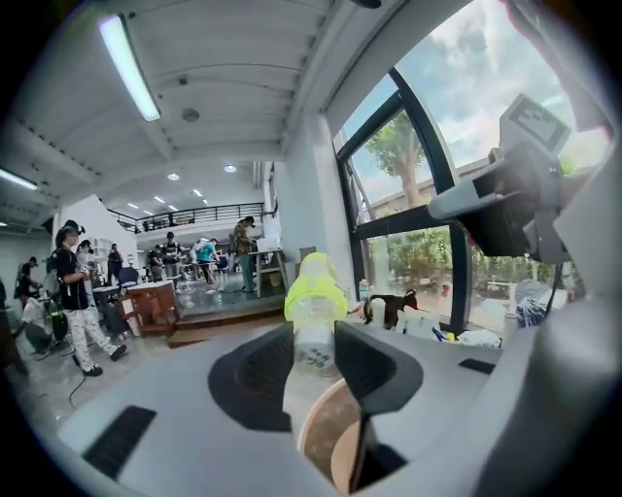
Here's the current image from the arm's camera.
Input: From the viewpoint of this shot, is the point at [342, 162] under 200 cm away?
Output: Yes
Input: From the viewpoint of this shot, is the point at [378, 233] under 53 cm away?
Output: No
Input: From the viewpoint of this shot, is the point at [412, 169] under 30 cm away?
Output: No
